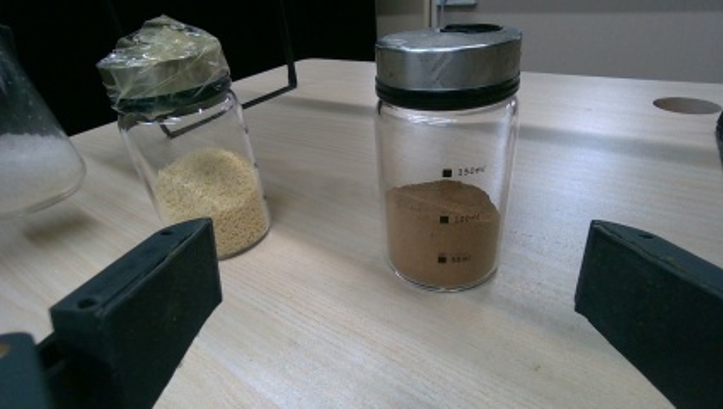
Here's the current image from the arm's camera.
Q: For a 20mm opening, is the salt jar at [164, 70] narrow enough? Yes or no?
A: No.
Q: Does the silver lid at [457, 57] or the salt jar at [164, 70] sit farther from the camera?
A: The salt jar.
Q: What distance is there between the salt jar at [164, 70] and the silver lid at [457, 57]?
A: ~4.8in.
